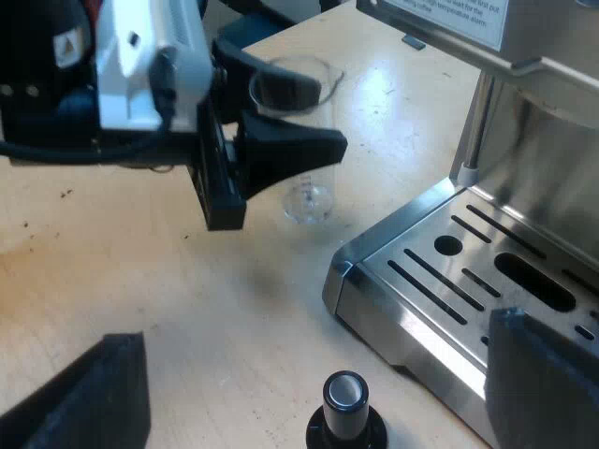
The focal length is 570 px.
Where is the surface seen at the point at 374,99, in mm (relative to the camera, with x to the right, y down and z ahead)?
(71, -144, 608)

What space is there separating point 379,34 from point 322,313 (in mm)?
412

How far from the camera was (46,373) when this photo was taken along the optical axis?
16.11 inches

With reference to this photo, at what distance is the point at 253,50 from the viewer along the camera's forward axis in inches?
27.15

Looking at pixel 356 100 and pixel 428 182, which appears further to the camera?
pixel 356 100

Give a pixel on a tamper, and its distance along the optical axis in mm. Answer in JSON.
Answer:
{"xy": [345, 412], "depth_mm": 305}

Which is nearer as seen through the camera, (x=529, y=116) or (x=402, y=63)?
(x=529, y=116)

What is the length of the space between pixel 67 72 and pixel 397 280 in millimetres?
227

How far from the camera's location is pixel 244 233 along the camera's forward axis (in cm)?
48.8

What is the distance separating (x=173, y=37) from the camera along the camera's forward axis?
0.278 m

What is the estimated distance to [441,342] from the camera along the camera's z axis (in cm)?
34.4

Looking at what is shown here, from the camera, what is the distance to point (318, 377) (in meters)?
0.393

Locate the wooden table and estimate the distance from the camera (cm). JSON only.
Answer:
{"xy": [140, 271], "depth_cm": 46.7}

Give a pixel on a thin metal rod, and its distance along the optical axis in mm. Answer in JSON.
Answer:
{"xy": [478, 123], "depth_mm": 367}

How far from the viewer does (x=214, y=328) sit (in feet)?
1.393

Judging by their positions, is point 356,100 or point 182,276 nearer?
point 182,276

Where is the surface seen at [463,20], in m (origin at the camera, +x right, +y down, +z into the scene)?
(0.059, -0.081, 0.218)

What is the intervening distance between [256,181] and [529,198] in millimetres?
186

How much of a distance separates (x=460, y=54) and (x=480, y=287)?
0.592ft

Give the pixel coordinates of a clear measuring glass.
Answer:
[301,178]

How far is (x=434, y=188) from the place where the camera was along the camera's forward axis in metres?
0.436
